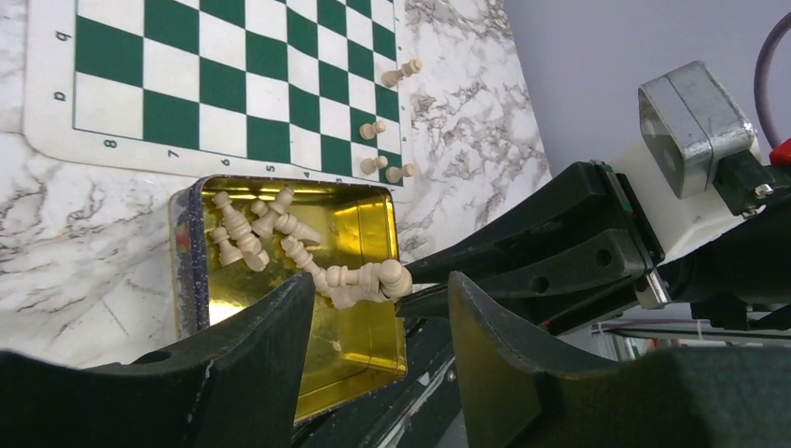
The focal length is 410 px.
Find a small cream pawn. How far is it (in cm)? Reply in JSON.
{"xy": [228, 252], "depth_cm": 28.8}
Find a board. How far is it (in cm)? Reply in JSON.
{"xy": [190, 88], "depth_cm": 29.7}
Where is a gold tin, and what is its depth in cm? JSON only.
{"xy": [355, 361], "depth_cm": 37.1}
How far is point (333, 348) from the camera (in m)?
0.360
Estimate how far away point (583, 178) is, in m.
0.195
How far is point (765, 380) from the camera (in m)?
0.033
